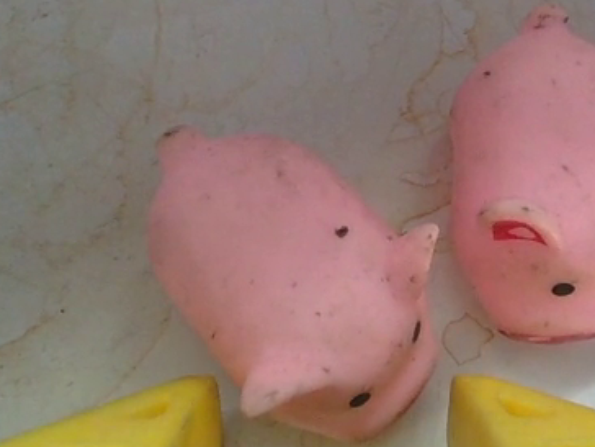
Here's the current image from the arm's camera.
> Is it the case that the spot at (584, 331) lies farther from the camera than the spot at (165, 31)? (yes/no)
No.
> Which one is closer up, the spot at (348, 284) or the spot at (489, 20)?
The spot at (348, 284).
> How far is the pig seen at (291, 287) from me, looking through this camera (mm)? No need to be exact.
80 mm.
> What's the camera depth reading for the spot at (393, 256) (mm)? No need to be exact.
83 mm.
